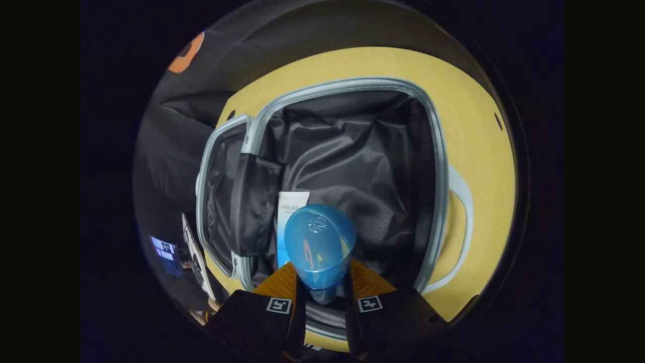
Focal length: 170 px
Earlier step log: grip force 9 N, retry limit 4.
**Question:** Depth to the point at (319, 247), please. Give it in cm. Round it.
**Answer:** Approximately 7 centimeters.

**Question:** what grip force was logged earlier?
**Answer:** 9 N

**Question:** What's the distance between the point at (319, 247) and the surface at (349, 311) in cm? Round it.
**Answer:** Approximately 5 centimeters.

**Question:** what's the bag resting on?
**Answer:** A yellowish, rounded surface that looks like a tabletop or stool top.

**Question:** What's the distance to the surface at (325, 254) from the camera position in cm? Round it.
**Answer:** Approximately 7 centimeters.

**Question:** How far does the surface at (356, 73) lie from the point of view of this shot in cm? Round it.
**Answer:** Approximately 18 centimeters.

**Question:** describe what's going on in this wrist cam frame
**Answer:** A two-jaw gripper with orange tips is holding a translucent blue object over an open bag with a dark, shiny lining. A white and blue packet or tube is in the bag, behind the held object. The bag has a pale zipper edge and a handle on its right side.

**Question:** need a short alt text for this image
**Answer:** Fisheye view of a gripper holding a blue translucent object over an open, black-lined bag.

